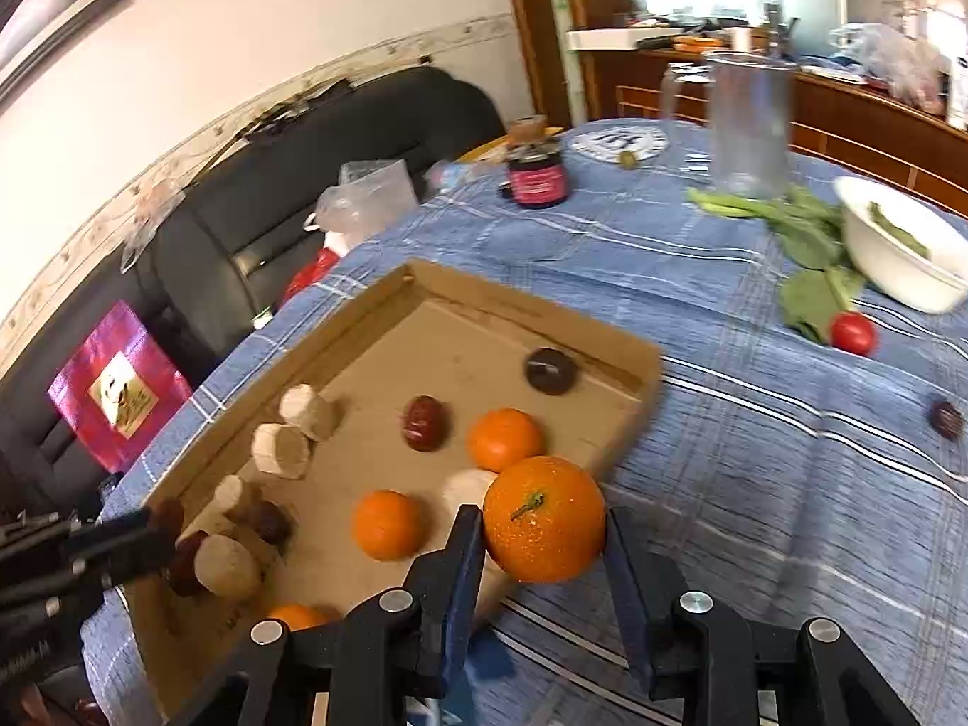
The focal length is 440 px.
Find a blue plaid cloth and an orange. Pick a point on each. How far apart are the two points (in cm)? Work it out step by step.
Blue plaid cloth: pixel (791, 470), depth ≈ 18.4 cm
Orange: pixel (543, 511), depth ≈ 10.6 cm
Difference in the image plane ≈ 12.1 cm
Depth difference = 18.4 − 10.6 = 7.8 cm
Distance = √(difference in the image plane² + depth difference²) = √(12.1² + 7.8²) = 14.4 cm
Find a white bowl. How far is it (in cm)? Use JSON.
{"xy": [874, 254], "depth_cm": 22.8}
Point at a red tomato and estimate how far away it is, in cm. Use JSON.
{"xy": [855, 335], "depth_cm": 20.6}
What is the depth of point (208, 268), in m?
0.790
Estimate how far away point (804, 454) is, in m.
0.188
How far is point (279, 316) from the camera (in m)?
0.339
